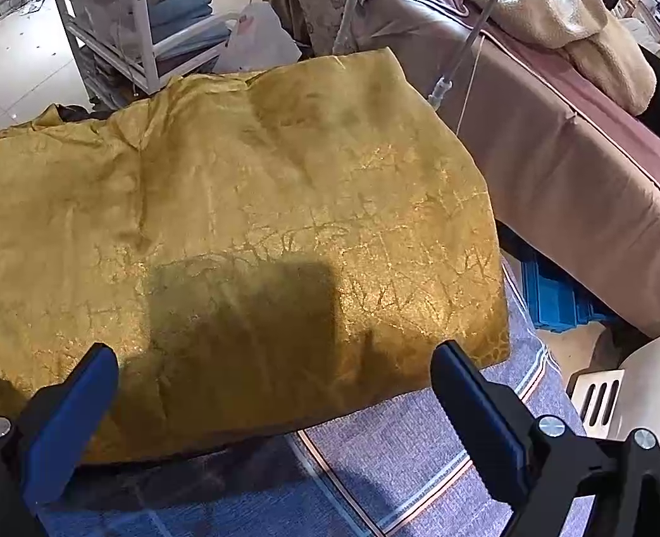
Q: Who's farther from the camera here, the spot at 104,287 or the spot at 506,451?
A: The spot at 104,287.
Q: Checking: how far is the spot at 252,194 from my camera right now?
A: 0.207 m.
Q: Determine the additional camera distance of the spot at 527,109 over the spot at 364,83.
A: 0.506 m.
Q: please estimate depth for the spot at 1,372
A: 0.148 m.
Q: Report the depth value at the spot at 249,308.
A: 0.186 m.
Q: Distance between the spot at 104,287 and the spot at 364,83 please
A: 0.230 m.
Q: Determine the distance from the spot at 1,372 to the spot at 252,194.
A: 0.175 m.
